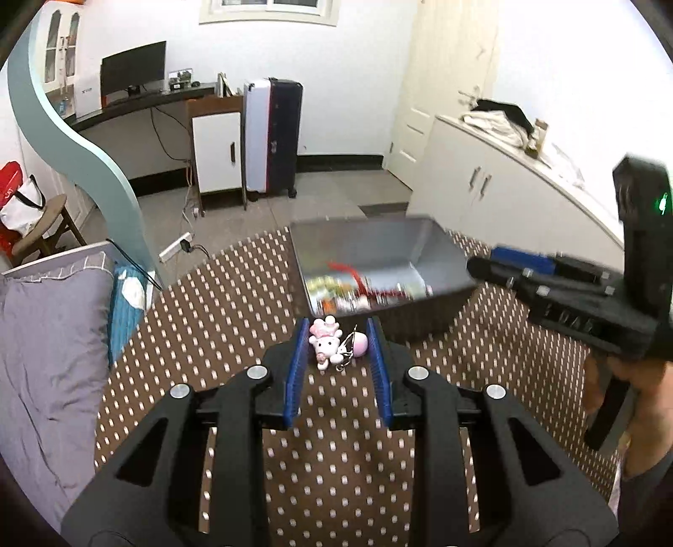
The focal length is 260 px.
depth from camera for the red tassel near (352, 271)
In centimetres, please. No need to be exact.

I'd estimate 24 centimetres.

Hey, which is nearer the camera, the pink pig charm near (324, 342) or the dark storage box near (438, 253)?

The pink pig charm is the nearer one.

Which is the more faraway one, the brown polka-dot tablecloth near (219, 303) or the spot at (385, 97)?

Farther: the spot at (385, 97)

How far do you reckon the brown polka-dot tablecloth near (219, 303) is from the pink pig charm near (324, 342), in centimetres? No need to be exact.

They're about 14 centimetres apart.

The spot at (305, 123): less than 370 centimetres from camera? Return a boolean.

true

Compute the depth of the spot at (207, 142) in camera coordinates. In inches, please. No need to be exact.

That's 45 inches.

